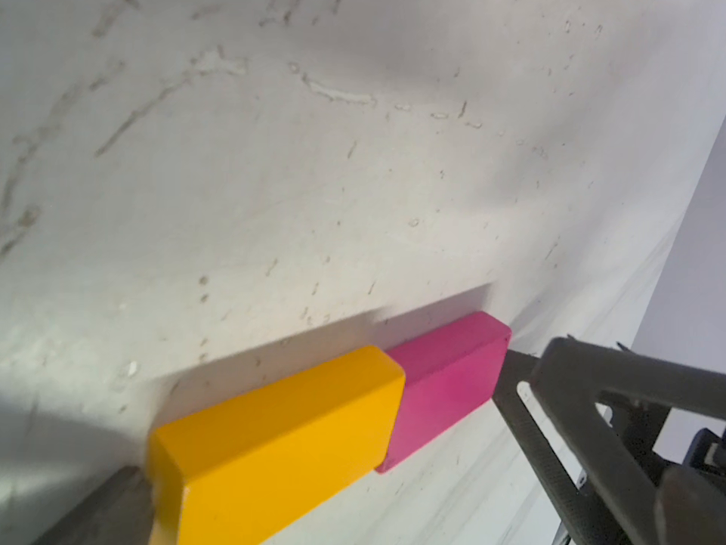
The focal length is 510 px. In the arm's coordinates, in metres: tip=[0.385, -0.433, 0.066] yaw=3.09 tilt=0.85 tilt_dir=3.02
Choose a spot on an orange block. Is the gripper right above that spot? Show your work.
Orange block: at (278, 459)
Going straight down, the gripper lands at: (312, 406)
Offset right in the image: about -0.012 m
Offset up in the image: about -0.004 m
Image right, in the arm's axes = (cos(yaw), sin(yaw)) = (cos(3.09), sin(3.09)) = (-0.999, 0.052)
Image up, in the arm's axes = (-sin(yaw), cos(yaw)) = (-0.052, -0.999)
Move = offset right * image right + offset up * image up = -0.012 * (-0.999, 0.052) + (-0.004) * (-0.052, -0.999) = (0.012, 0.003) m
Goal = tip + move = (0.385, -0.433) + (0.012, 0.003) = (0.397, -0.430) m
Length of the move = sqrt(0.012^2 + 0.003^2) = 0.012 m
Lined up (within 0.02 m)? 0.012 < 0.02, so yes
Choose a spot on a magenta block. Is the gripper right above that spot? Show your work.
Magenta block: at (446, 380)
Going straight down, the gripper lands at: (312, 406)
Offset right in the image: about 0.046 m
Offset up in the image: about -0.029 m (measured in the arm's xy plane; from this camera angle, the point appears above the landing spot)
Image right, in the arm's axes = (cos(yaw), sin(yaw)) = (cos(3.09), sin(3.09)) = (-0.999, 0.052)
Image up, in the arm's axes = (-sin(yaw), cos(yaw)) = (-0.052, -0.999)
Move = offset right * image right + offset up * image up = 0.046 * (-0.999, 0.052) + (-0.029) * (-0.052, -0.999) = (-0.044, 0.031) m
Goal = tip + move = (0.385, -0.433) + (-0.044, 0.031) = (0.341, -0.402) m
Length of the move = sqrt((-0.044)^2 + 0.031^2) = 0.054 m
Lined up (within 0.02 m)? 0.054 >= 0.02, so no
